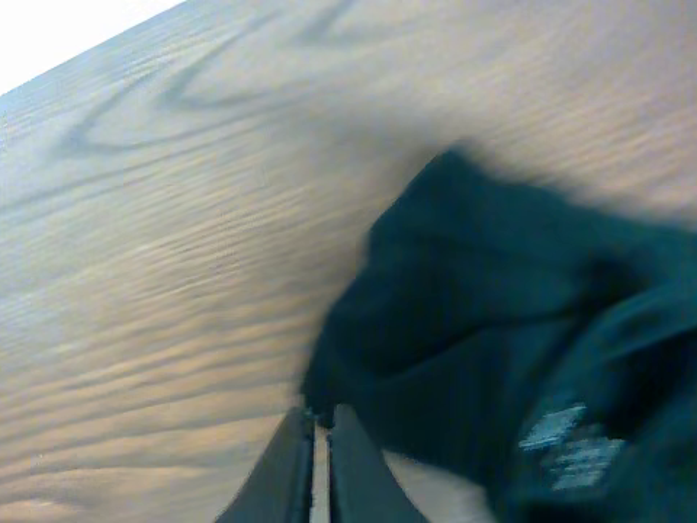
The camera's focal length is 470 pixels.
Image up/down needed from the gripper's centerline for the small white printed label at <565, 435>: down
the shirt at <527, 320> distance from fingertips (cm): 15
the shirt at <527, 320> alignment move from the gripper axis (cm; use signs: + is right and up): (9, -4)
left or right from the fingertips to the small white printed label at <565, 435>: right
